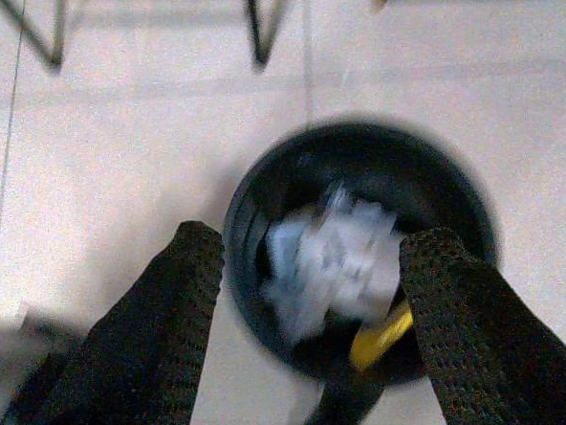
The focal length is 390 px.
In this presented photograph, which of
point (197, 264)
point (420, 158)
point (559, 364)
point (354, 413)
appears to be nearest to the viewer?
point (559, 364)

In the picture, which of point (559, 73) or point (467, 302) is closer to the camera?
point (467, 302)

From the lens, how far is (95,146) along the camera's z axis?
26.39 inches

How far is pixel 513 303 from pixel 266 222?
16.59 inches

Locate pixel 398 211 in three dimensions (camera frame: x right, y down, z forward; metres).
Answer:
(0.159, -0.002, 0.528)

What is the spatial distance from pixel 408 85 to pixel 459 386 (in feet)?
2.034

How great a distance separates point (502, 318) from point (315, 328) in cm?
39.3

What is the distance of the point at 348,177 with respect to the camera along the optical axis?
506mm

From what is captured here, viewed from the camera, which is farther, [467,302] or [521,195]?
[521,195]

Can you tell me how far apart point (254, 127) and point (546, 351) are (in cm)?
60.2

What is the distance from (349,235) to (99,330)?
394 millimetres

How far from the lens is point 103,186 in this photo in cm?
65.5

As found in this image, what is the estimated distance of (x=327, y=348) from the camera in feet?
1.432

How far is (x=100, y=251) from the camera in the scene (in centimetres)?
63.8

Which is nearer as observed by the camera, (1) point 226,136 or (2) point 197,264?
(2) point 197,264

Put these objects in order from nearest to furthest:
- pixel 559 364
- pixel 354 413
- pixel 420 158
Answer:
pixel 559 364, pixel 420 158, pixel 354 413

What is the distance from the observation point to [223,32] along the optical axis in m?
0.667

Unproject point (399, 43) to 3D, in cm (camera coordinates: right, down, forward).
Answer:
(19.2, -27.9, 62.7)

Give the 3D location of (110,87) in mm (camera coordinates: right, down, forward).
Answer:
(-309, -224, 685)

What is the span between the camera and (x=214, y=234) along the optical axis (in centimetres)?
9.7

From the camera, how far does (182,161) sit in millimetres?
641

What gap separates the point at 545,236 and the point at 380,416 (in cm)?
35.7

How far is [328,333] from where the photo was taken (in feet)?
1.535
